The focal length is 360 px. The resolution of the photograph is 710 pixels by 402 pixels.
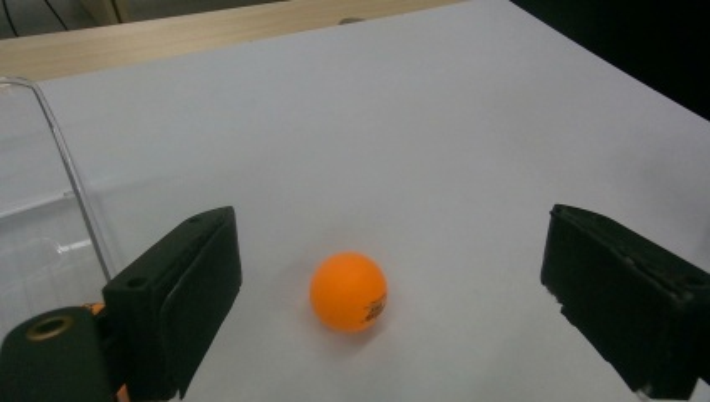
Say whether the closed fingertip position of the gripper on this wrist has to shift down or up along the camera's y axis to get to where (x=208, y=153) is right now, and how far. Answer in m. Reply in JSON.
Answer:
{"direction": "up", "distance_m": 0.041}

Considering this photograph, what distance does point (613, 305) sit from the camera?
0.227 ft

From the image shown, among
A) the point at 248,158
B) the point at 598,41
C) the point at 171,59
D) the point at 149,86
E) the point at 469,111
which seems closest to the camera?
the point at 248,158

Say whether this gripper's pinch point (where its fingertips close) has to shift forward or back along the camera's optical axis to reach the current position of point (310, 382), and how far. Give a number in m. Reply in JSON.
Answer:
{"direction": "forward", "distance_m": 0.064}

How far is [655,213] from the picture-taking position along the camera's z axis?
0.995ft

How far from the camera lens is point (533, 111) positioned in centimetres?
36.1

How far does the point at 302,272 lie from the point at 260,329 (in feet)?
0.129

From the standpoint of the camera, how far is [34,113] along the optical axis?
9.55 inches

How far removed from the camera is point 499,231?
0.848 feet

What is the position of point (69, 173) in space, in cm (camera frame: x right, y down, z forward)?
(-17.2, -1.7, 21.6)

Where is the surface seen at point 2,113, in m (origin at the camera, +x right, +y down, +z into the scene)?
(-0.232, -0.058, 0.238)

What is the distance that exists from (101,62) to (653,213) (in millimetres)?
495

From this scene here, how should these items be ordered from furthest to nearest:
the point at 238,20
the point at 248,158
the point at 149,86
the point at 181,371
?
the point at 238,20, the point at 149,86, the point at 248,158, the point at 181,371

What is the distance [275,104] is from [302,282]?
15.6 centimetres

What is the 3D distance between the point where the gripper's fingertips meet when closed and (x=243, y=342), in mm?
115

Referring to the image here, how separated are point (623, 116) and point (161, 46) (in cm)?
48.4

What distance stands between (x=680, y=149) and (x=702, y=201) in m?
0.072

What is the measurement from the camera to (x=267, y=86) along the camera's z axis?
30.8 centimetres

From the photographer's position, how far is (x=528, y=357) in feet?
0.678

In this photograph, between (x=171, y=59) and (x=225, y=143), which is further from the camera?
(x=171, y=59)

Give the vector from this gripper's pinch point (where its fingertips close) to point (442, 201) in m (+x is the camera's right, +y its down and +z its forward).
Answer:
(0.054, -0.007, 0.152)

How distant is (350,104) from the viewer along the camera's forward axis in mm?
314

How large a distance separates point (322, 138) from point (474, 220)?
130 millimetres

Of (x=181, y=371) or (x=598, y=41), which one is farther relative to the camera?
(x=598, y=41)

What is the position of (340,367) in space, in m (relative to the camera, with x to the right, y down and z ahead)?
(-0.007, 0.085, 0.184)

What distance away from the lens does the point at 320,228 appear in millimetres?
233

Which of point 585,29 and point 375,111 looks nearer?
point 375,111
